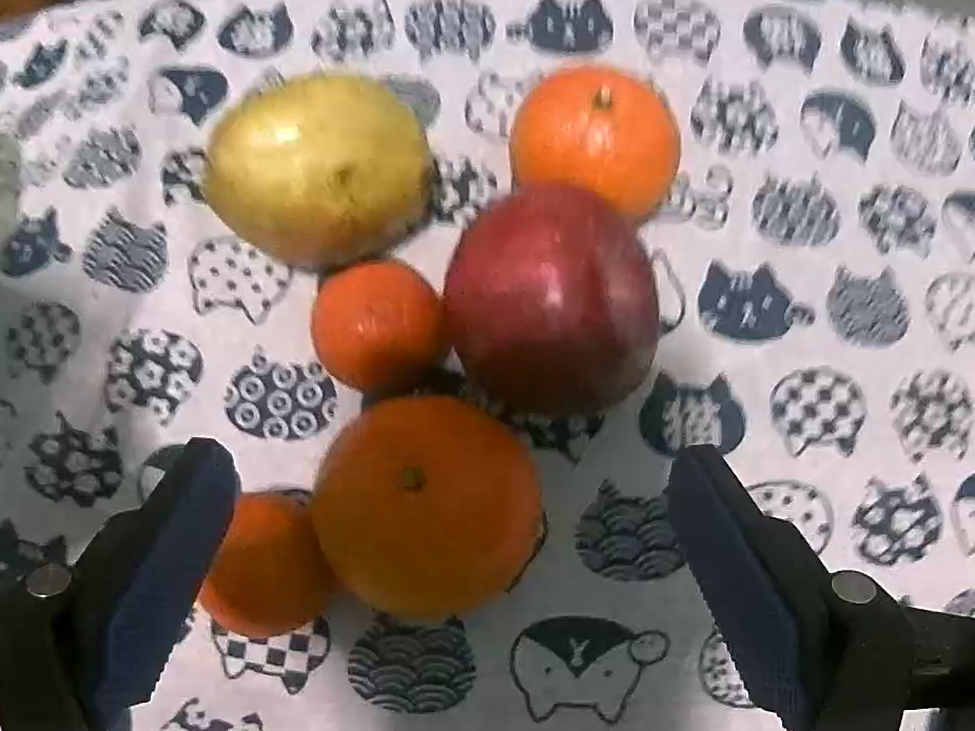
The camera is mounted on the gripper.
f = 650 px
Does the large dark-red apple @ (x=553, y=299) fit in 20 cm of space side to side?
yes
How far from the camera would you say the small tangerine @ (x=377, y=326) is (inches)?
Looks like 7.8 in.
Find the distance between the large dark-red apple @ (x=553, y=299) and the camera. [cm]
Maybe 17.5 cm.
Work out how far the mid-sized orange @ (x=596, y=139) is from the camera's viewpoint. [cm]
About 20.9 cm.
